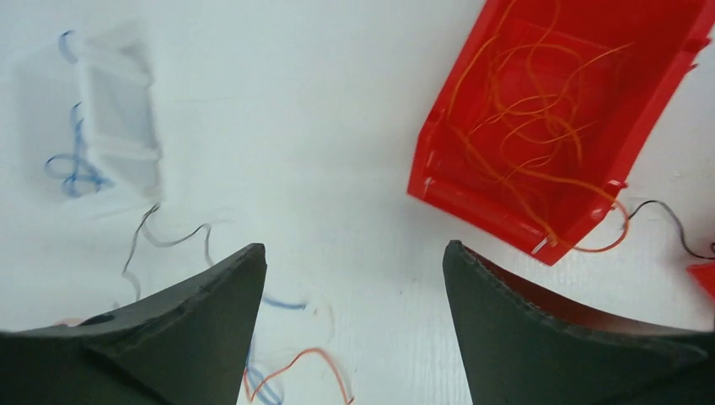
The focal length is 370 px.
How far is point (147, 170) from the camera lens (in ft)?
1.309

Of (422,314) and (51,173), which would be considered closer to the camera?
(422,314)

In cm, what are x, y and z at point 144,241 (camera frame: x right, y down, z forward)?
(-23.5, 4.5, 41.1)

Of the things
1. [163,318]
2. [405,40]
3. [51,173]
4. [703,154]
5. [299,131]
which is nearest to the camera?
[163,318]

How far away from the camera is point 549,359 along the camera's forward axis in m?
0.069

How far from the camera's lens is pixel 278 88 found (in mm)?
369

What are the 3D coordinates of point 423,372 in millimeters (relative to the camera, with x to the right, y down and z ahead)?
(62, 148, 312)

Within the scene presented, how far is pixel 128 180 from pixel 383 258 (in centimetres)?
27.1

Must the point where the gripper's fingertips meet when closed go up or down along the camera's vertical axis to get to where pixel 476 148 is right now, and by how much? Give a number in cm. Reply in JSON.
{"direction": "up", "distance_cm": 6.2}

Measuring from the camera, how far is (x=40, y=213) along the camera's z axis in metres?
0.465

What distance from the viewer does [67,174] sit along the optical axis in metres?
0.415

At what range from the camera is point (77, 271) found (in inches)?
17.31

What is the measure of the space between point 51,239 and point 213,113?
0.276 metres

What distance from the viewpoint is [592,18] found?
9.78 inches

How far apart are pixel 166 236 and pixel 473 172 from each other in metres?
0.329

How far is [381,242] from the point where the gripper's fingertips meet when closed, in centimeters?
18.2

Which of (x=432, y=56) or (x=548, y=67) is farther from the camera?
(x=432, y=56)

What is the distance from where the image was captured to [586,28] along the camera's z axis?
26.0 cm

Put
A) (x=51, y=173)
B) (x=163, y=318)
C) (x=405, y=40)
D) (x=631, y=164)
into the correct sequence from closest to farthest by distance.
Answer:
(x=163, y=318) → (x=631, y=164) → (x=405, y=40) → (x=51, y=173)

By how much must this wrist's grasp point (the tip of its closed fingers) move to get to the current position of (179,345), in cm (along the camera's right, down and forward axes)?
(-3.6, 1.3, -7.1)

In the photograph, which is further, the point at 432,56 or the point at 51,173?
the point at 51,173

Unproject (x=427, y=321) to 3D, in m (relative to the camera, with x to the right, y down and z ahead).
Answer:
(0.065, 0.103, 0.313)

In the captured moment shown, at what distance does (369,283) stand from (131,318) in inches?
10.59

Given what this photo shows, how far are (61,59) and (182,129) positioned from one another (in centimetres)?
13.3

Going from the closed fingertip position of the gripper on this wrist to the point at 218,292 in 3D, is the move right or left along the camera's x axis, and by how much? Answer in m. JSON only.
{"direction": "left", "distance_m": 0.036}

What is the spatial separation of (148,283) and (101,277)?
0.071 m

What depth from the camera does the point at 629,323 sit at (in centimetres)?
6.8
